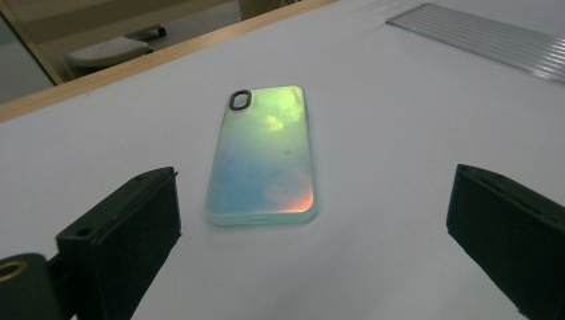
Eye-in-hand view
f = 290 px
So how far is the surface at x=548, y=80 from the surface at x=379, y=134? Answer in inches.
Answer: 7.0
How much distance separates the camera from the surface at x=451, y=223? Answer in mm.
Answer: 89
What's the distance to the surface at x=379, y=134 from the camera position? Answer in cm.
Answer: 23.9
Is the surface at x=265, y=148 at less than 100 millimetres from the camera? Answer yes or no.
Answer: No.
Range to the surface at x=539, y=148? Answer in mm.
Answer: 214
